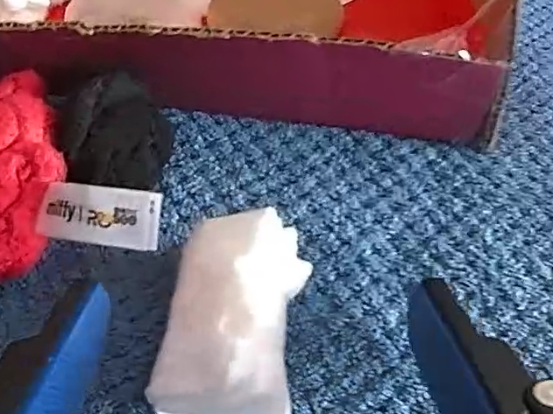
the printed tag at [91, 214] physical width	1.3 cm
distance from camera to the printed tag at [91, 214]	11.7 cm
